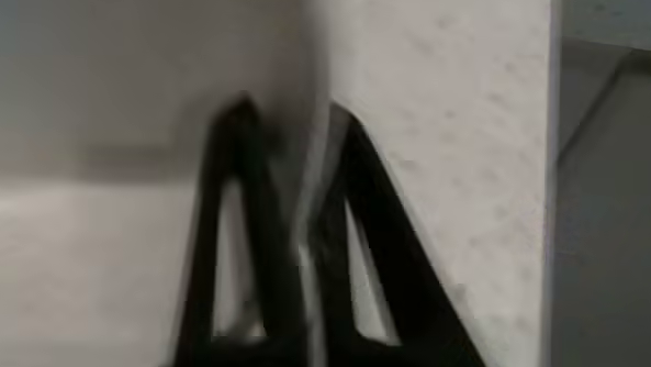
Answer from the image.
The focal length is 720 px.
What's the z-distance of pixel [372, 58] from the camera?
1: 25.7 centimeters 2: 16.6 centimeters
2
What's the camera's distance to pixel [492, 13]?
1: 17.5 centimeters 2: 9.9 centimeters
1
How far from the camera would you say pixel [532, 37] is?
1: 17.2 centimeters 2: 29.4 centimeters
1
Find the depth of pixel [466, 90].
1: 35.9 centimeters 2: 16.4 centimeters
2
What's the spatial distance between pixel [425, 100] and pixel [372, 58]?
1.6 centimeters
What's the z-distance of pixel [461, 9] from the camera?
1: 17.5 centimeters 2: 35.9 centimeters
1
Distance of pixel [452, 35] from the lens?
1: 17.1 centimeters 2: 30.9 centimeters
1
